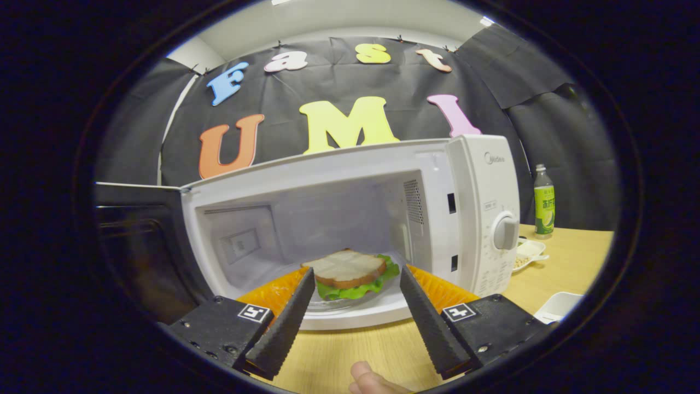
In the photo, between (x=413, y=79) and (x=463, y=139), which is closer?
(x=463, y=139)

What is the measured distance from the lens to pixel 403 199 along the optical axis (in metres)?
0.245

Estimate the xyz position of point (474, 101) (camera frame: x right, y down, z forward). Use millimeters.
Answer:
(615, -567, 577)

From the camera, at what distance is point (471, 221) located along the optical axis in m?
0.147

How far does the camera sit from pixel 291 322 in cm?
7.4

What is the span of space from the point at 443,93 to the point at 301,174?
2.754 ft

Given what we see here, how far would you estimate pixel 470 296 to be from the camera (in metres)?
0.077

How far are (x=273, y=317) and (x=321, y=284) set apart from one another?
167mm

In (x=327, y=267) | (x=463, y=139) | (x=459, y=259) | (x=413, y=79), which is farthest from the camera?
(x=413, y=79)

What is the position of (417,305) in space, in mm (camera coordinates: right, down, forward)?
(44, 81, 92)

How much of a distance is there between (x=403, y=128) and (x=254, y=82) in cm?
71.9

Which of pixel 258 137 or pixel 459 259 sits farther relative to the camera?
pixel 258 137

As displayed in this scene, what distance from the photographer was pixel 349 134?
585mm

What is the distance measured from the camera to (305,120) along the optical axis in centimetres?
58.5

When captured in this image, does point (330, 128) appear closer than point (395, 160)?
No

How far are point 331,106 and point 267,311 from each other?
2.357 ft

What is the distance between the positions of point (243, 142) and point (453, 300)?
0.720 m

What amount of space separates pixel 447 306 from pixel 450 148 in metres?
0.164

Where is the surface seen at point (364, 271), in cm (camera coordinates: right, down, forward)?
(1.6, 11.3, 22.5)

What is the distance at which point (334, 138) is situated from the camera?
0.583 meters

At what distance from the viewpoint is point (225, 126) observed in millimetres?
496

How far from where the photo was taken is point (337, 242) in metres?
0.418

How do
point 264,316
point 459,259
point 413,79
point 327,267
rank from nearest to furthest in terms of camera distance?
point 264,316
point 459,259
point 327,267
point 413,79
